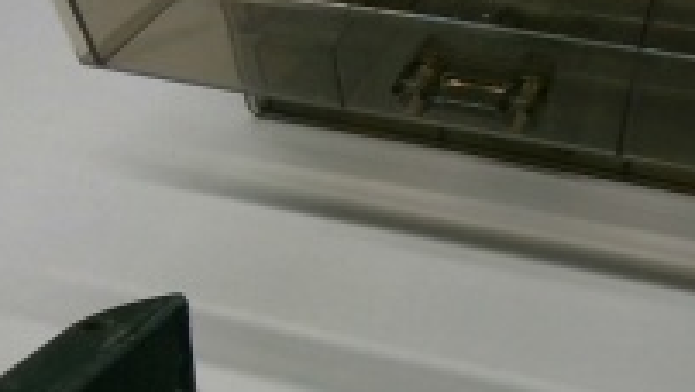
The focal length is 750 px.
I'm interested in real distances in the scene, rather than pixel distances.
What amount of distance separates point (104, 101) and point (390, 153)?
128 millimetres

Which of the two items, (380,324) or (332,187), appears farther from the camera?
(332,187)

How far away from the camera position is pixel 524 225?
258 millimetres

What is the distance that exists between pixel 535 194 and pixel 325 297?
0.288 feet

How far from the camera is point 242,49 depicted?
0.20 m

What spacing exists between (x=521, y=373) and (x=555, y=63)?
0.09 m

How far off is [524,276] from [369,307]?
0.05m

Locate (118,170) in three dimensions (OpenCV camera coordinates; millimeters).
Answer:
(-83, -9, 304)

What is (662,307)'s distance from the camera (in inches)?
8.71

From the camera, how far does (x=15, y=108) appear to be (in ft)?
1.13

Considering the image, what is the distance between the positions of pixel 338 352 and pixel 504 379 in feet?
0.16

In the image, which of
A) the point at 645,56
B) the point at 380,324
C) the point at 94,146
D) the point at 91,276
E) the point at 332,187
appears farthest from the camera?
the point at 94,146

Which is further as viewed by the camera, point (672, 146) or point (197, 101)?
point (197, 101)

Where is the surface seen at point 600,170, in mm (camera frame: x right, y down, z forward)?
(94, -10, 270)

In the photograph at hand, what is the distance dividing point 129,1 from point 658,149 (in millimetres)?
138

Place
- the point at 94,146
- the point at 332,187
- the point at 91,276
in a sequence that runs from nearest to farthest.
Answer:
the point at 91,276 < the point at 332,187 < the point at 94,146

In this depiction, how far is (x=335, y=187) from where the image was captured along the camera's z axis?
28.4 centimetres

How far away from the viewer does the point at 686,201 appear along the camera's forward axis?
0.26 m

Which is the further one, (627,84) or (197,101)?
(197,101)

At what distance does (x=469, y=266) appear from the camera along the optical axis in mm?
245

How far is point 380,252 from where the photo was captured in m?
0.25

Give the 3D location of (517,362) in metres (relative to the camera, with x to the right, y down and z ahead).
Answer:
(0.050, 0.049, 0.212)

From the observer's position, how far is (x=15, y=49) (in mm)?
385
